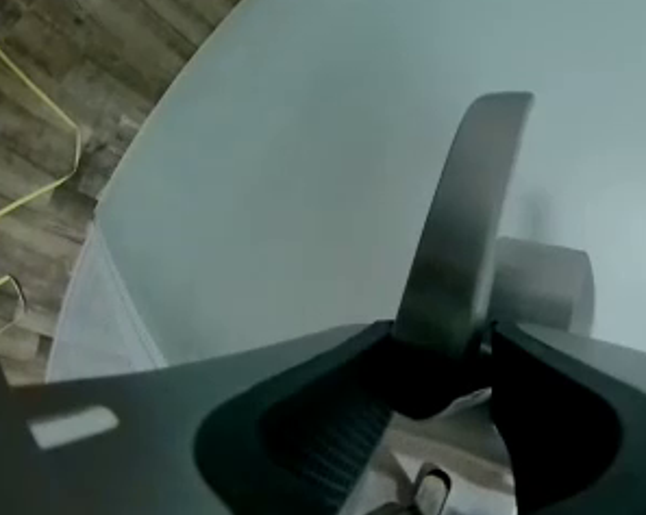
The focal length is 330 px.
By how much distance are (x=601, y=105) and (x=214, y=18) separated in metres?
1.064

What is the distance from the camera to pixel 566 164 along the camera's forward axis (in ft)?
0.467

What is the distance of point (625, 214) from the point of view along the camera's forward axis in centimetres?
11.6

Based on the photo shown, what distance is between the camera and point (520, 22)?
0.596 feet

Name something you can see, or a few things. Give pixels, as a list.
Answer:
- lever (464, 209)

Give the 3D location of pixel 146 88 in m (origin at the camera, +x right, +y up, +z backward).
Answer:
(-0.528, 0.436, -0.866)

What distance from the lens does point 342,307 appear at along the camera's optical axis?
22.8cm

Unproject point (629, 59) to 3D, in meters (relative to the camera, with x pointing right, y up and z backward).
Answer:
(0.187, 0.119, -0.119)

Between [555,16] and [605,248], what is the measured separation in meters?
0.193

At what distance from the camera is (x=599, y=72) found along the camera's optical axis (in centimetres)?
13.3

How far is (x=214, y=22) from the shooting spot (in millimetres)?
851

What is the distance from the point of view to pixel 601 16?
133 mm

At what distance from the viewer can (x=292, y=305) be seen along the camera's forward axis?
259 mm
